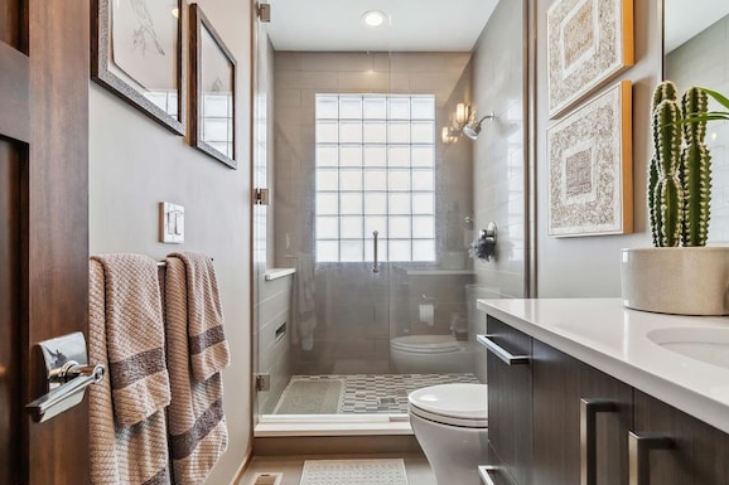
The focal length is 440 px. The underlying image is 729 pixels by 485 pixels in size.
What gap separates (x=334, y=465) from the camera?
2117mm

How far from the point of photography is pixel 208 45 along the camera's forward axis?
5.15 feet

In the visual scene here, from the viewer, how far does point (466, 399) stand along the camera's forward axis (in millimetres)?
1735

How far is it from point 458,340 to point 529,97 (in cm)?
148

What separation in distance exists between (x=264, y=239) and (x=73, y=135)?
6.14ft

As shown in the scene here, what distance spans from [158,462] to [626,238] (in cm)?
142

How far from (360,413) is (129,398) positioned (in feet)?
5.86

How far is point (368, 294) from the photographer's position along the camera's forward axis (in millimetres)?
2971

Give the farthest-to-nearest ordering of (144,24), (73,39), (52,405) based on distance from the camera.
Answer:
1. (144,24)
2. (73,39)
3. (52,405)

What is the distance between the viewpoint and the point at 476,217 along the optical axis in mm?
2791

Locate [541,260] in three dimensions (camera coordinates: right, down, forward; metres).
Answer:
(0.85, 0.09, 2.11)

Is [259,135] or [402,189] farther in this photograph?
[402,189]

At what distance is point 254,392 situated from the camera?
7.37 ft

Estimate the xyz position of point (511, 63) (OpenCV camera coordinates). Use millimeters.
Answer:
(807, -983, 2420)

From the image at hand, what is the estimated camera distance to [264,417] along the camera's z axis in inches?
92.2

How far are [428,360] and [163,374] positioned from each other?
6.82 ft

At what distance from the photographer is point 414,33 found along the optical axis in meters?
2.85

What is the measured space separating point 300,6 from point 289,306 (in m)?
1.87

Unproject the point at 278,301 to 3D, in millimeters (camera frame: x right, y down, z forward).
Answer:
(-523, 359, 2660)

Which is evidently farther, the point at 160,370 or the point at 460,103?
the point at 460,103

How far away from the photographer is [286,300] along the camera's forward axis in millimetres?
2827

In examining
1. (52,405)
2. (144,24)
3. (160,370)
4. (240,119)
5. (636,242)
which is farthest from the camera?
(240,119)

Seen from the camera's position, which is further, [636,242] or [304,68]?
[304,68]
